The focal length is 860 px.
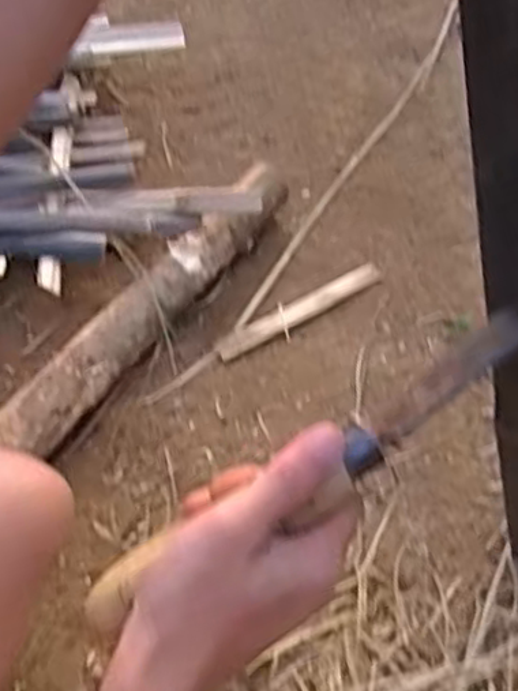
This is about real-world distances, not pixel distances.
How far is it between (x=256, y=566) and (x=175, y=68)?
1.10 m

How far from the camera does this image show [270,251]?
44.29 inches

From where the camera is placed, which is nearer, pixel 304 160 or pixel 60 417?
pixel 60 417

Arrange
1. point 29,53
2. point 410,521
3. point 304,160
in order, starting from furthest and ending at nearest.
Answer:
1. point 304,160
2. point 410,521
3. point 29,53

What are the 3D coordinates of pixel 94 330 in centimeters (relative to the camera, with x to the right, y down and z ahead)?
(-17.5, -1.7, 93.1)

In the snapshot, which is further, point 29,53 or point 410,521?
point 410,521

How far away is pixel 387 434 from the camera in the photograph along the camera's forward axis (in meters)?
0.96

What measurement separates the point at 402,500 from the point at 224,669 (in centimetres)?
55.7

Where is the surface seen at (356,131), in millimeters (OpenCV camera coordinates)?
(148, -325, 1284)

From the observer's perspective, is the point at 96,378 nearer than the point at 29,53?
No

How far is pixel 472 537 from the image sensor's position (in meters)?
0.88

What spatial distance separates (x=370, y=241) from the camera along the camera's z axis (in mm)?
1149

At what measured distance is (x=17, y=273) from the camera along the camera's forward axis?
103.8 cm

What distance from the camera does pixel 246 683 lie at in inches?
30.61

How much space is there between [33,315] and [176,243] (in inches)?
7.41

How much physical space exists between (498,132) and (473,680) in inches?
22.68

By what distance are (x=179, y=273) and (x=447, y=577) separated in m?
0.45

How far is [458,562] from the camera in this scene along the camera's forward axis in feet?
2.83

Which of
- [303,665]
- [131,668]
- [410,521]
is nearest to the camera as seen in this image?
[131,668]

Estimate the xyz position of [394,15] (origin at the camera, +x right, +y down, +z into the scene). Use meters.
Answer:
(0.242, -0.588, 1.498)

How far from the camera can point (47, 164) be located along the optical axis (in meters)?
1.04

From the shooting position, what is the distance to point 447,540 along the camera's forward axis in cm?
87.9

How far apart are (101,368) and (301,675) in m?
0.37
